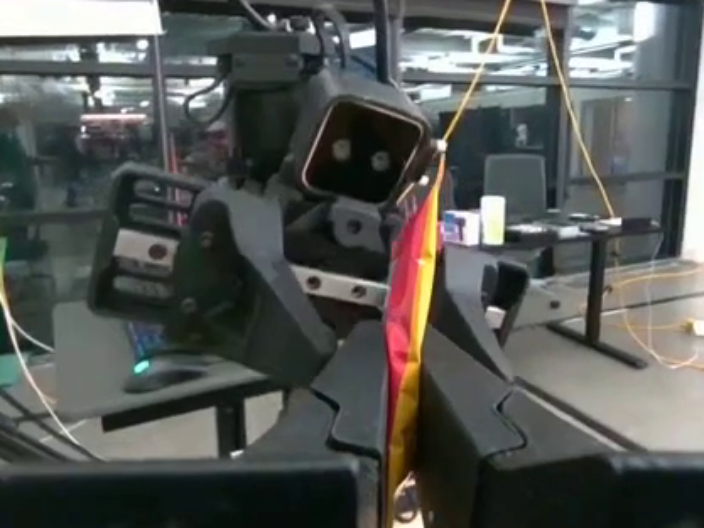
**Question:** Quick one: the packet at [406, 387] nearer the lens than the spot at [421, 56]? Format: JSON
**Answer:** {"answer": true}

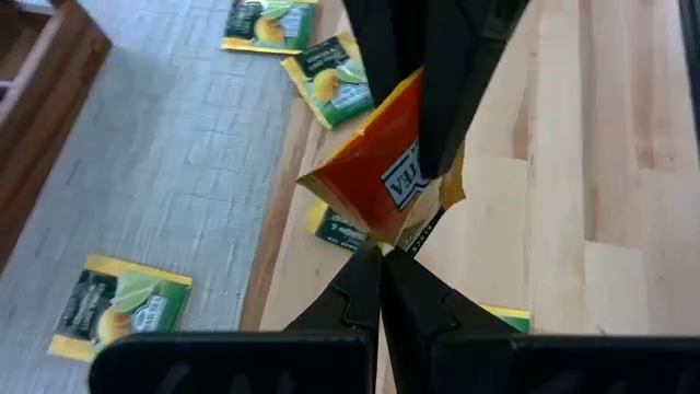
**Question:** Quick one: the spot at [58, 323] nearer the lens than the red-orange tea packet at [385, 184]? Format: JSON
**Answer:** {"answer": false}

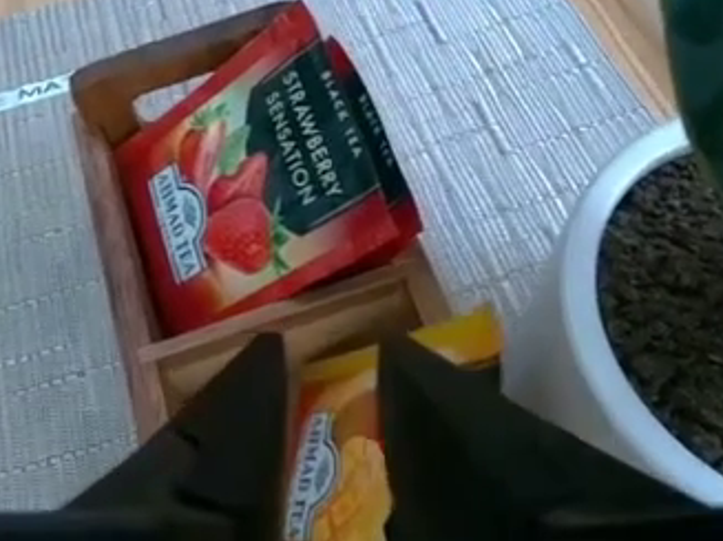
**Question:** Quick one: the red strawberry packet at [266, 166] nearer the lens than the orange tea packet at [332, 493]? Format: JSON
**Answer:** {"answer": false}

